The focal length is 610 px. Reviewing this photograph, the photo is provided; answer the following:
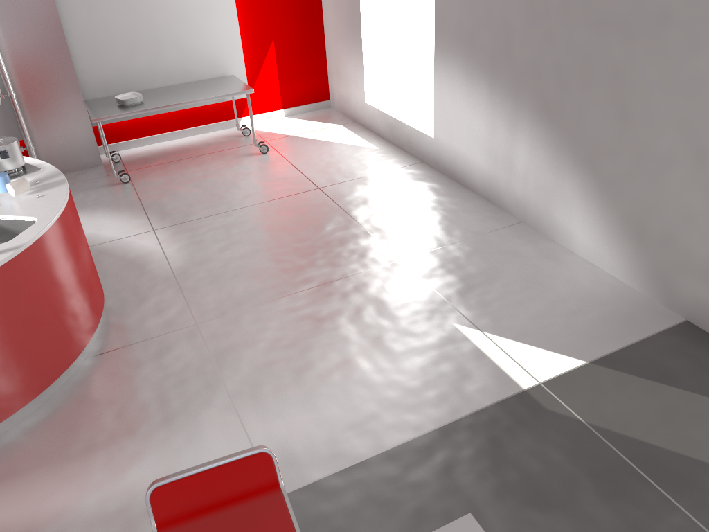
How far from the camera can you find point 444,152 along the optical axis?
220 inches

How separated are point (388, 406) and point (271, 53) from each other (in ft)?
16.9

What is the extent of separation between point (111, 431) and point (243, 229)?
7.21ft

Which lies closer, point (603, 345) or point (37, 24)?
point (603, 345)

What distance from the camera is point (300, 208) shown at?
17.3 ft

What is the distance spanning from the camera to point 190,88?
6283mm

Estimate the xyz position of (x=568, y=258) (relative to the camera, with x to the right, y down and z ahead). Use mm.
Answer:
(1508, -56, 4335)

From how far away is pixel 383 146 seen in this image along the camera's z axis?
21.1ft

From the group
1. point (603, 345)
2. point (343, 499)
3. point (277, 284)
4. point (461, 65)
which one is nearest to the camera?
point (343, 499)

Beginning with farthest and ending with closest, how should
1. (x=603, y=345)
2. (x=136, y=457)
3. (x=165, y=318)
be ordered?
(x=165, y=318), (x=603, y=345), (x=136, y=457)

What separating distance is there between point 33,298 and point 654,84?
3545 mm

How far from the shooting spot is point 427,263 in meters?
4.39

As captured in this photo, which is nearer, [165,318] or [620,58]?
[620,58]

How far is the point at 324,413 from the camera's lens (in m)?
3.19

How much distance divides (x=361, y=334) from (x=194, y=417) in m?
1.09

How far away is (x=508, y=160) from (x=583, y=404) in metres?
2.25

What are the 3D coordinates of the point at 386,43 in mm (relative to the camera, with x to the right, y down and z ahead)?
(346, -2382, 6590)

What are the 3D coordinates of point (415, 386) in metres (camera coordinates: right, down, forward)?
(0.33, 0.65, 3.32)

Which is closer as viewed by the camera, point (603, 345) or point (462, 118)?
point (603, 345)

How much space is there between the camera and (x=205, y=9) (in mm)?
6293

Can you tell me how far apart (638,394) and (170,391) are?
250 centimetres

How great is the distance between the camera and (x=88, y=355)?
3724 mm

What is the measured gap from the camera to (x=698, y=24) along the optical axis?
309 centimetres
